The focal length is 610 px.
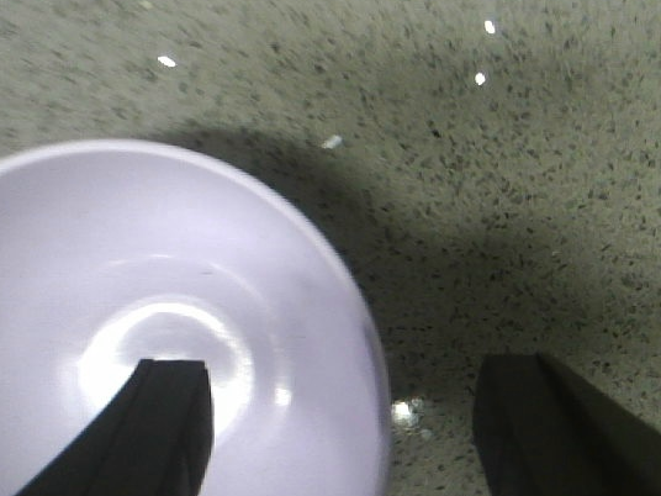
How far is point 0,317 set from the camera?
0.18 meters

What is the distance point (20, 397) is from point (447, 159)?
0.496 feet

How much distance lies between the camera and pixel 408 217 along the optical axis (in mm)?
205

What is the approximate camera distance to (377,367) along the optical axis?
14.9 cm

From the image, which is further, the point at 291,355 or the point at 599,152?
the point at 599,152

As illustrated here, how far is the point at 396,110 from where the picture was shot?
0.674 feet

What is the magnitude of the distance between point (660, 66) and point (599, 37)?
2.3cm

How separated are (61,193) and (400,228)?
0.10 meters

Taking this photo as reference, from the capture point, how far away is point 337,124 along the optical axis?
0.20 meters

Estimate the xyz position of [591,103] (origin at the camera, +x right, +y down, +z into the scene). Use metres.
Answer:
(0.088, -0.049, 0.205)

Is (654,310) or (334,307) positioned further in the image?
(654,310)

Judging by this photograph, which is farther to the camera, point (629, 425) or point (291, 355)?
point (291, 355)

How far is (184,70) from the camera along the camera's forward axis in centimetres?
20.6

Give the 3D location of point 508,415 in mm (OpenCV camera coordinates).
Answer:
(27, 25, 93)

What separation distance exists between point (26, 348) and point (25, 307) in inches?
0.50

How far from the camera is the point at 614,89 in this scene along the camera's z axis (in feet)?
0.67

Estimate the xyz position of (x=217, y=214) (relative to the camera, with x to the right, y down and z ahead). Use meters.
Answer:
(-0.032, -0.010, 0.173)

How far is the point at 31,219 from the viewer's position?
165 mm

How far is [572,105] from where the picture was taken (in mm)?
205

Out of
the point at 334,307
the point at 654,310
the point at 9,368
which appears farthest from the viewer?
the point at 654,310

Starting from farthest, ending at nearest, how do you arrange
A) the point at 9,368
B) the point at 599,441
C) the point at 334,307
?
the point at 9,368
the point at 334,307
the point at 599,441

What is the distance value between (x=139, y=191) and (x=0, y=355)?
0.07m
